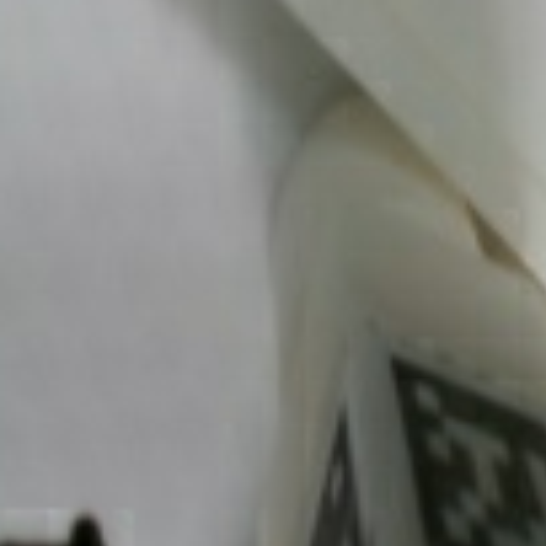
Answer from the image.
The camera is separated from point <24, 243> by 5.7 inches.
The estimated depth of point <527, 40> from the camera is 4.3 inches.
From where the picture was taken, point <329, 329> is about 3.8 inches away.
